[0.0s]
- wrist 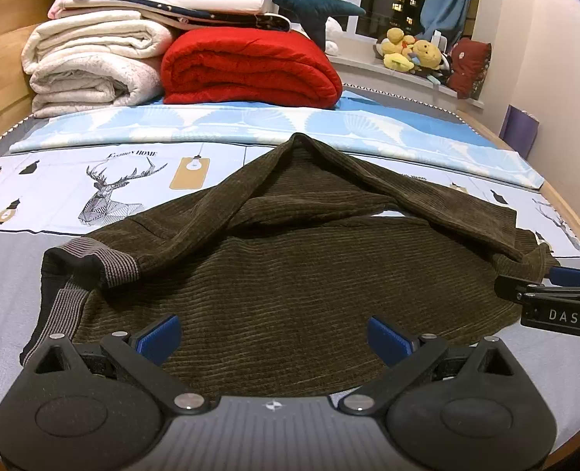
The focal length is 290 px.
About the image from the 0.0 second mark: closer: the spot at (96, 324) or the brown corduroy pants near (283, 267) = spot at (96, 324)
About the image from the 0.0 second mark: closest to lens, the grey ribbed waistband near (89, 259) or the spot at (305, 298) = grey ribbed waistband near (89, 259)
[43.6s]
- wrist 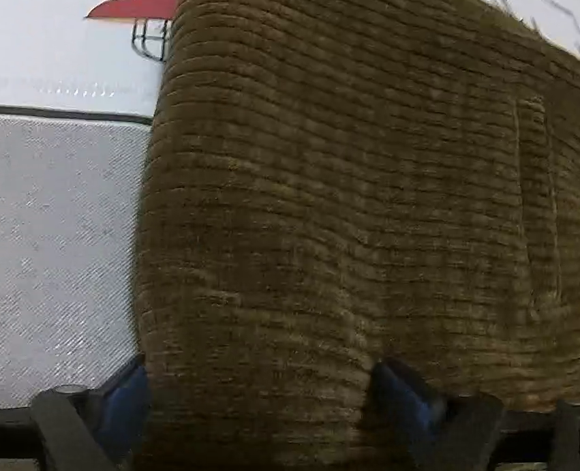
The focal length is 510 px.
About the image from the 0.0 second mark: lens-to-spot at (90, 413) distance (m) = 0.044
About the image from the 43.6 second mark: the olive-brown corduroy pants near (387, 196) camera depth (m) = 0.179
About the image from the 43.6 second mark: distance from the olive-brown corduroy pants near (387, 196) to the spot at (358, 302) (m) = 0.041
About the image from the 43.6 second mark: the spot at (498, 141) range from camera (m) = 0.201
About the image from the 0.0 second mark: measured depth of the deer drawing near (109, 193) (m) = 0.444
